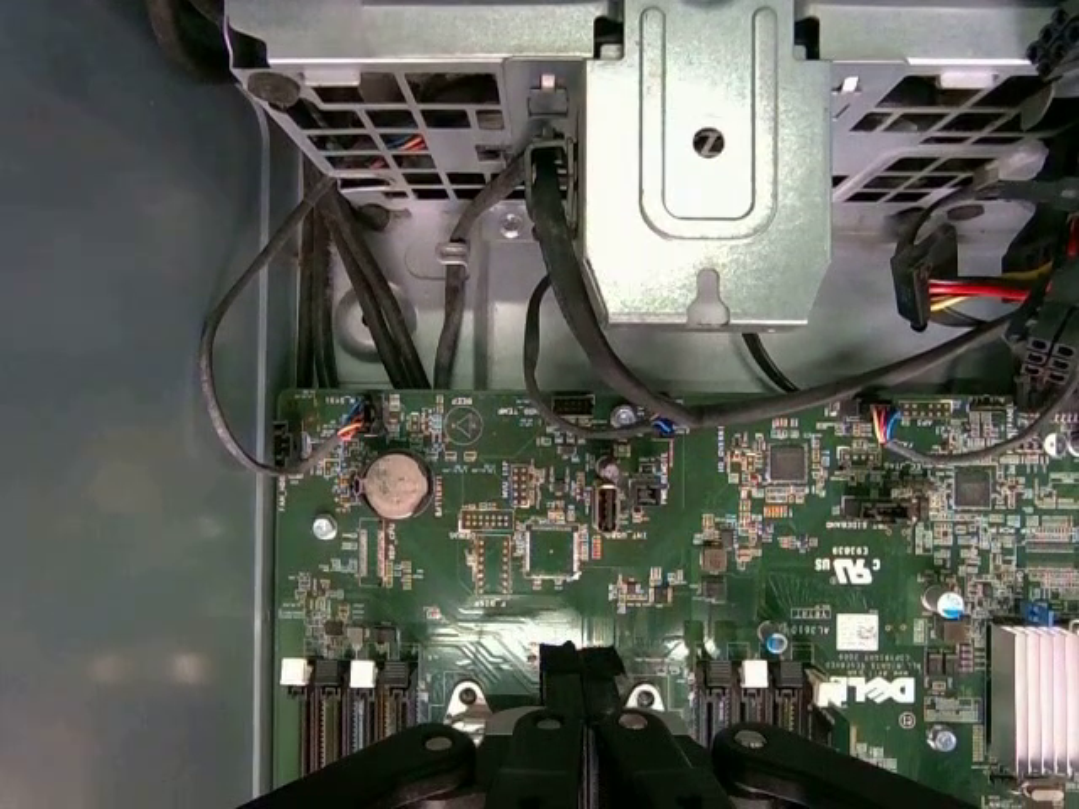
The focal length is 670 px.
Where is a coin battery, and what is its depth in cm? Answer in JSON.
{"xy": [398, 484], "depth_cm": 20.6}
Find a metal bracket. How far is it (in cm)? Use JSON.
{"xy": [707, 169], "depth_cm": 12.9}
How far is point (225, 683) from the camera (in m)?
0.188
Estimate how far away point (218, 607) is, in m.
0.183
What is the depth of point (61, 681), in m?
0.124
